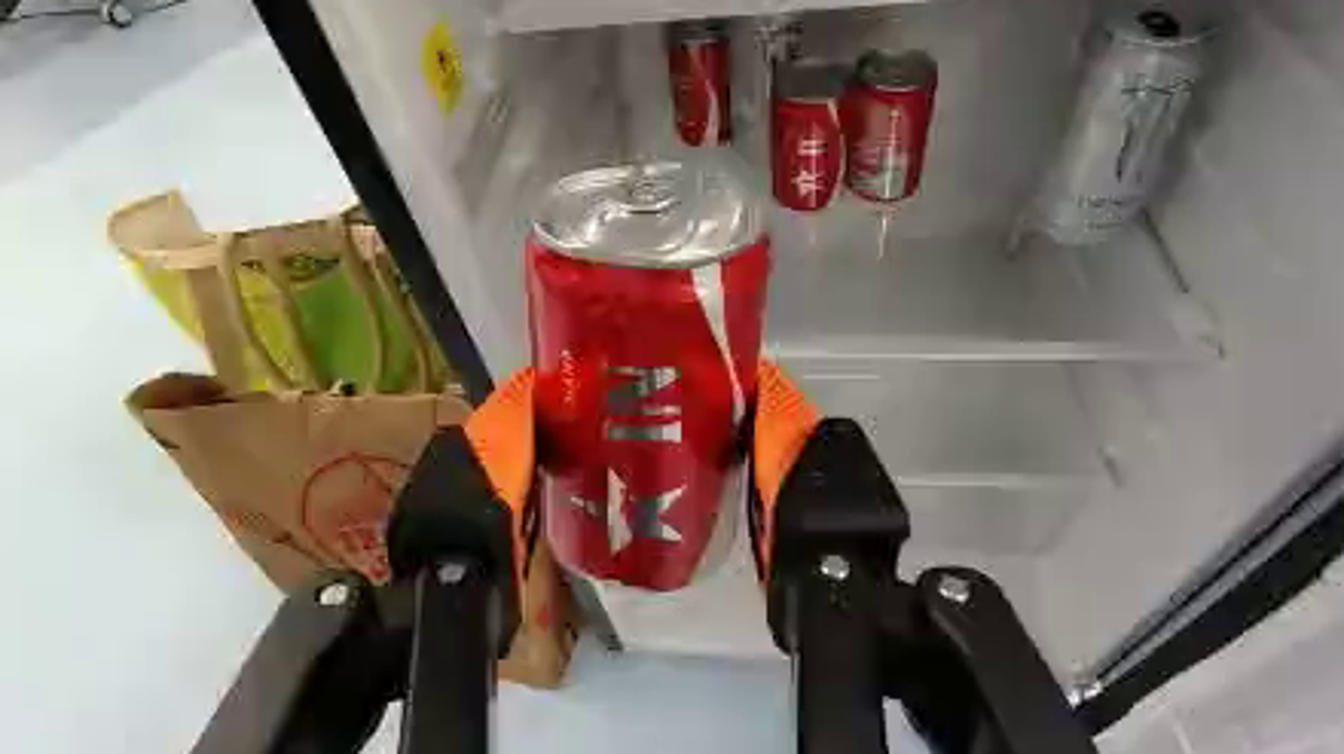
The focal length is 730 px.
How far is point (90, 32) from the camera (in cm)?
204.2
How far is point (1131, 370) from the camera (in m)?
0.533
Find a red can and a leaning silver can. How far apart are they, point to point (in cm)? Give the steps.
Red can: at (807, 151), depth ≈ 51.7 cm
Leaning silver can: at (1125, 123), depth ≈ 43.4 cm
Difference across the image ≈ 17.1 cm
Depth difference = 51.7 − 43.4 = 8.3 cm
Distance = √(difference across the image² + depth difference²) = √(17.1² + 8.3²) = 19.0 cm
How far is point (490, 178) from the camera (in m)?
0.344
